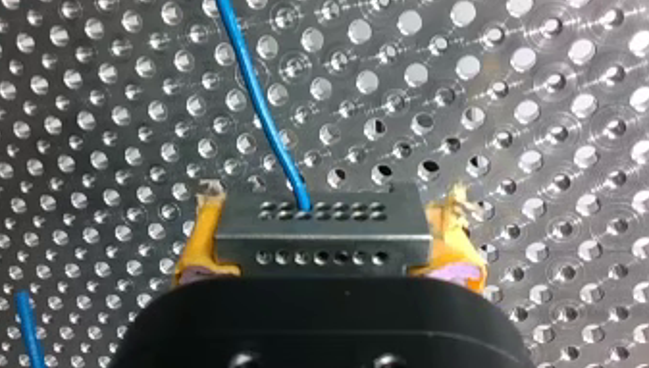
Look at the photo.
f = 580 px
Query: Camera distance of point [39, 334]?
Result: 0.345 m
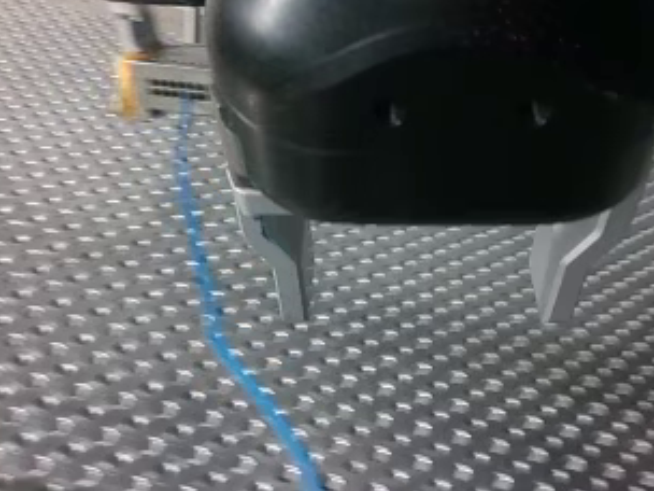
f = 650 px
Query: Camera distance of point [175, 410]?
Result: 0.311 m
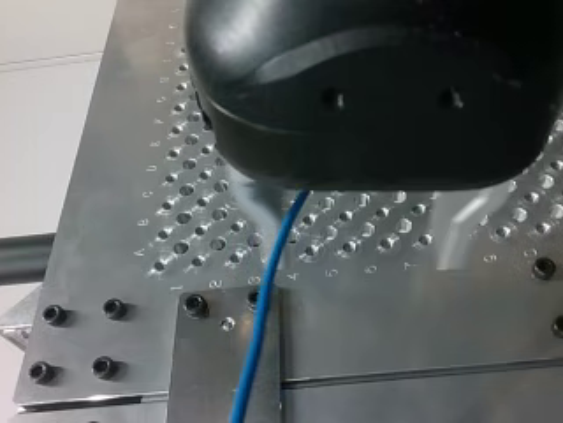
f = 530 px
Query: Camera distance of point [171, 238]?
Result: 0.298 m
